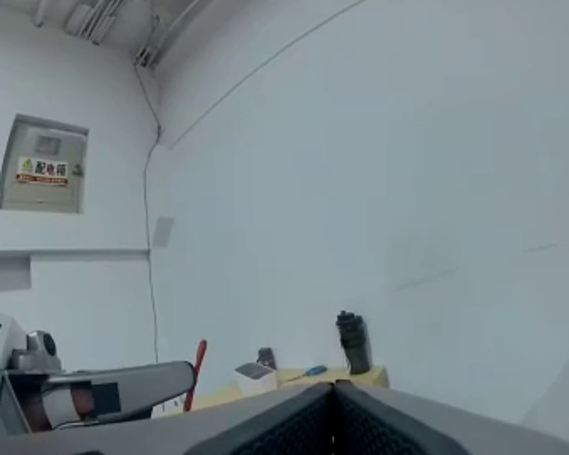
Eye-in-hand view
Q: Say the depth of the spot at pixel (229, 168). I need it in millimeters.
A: Roughly 1265 mm from the viewpoint.
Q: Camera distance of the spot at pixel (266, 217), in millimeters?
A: About 1081 mm.
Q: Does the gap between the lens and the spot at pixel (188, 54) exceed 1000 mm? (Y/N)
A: Y
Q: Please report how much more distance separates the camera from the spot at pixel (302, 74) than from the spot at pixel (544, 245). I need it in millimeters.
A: Roughly 588 mm farther from the camera.
